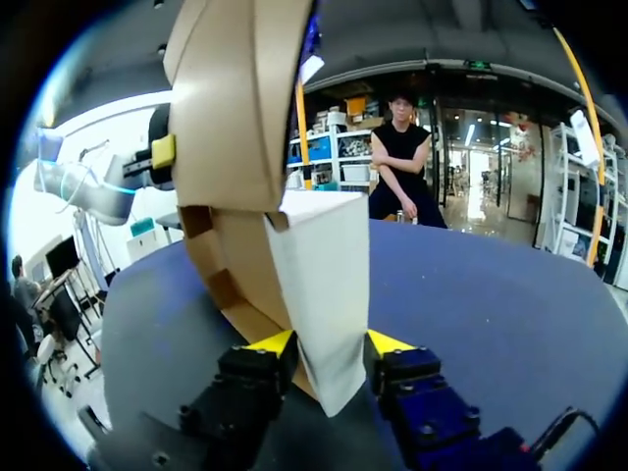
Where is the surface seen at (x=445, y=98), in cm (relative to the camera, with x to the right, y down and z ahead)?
(245.8, -320.2, 286.1)

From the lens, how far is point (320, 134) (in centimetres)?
273.6

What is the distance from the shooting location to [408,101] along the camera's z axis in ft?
3.31

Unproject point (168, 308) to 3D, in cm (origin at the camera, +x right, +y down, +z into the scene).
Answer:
(-24.4, 8.6, 23.5)

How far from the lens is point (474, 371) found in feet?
0.40

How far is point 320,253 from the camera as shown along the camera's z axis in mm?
72

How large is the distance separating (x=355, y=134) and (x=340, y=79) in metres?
1.29

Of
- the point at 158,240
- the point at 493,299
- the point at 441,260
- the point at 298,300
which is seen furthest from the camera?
the point at 158,240

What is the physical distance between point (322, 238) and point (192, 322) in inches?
9.52

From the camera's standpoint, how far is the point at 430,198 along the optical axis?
4.141ft

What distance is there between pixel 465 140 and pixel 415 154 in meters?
3.80

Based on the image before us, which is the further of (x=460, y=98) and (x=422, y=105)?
(x=460, y=98)

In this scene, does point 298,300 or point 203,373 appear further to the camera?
point 203,373

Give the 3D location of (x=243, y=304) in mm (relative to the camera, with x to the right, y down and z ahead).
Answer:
(-106, 66, 237)

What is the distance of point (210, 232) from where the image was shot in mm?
220

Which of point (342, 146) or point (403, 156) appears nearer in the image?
point (403, 156)

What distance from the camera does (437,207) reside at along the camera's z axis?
4.127 ft

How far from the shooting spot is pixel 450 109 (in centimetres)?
323.2

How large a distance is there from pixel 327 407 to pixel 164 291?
34.3 cm

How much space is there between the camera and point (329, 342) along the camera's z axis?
0.09m

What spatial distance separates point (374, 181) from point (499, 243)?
7.386 feet

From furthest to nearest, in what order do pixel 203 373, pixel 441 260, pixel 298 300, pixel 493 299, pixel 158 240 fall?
pixel 158 240, pixel 441 260, pixel 493 299, pixel 203 373, pixel 298 300

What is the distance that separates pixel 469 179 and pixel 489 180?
1.641 ft
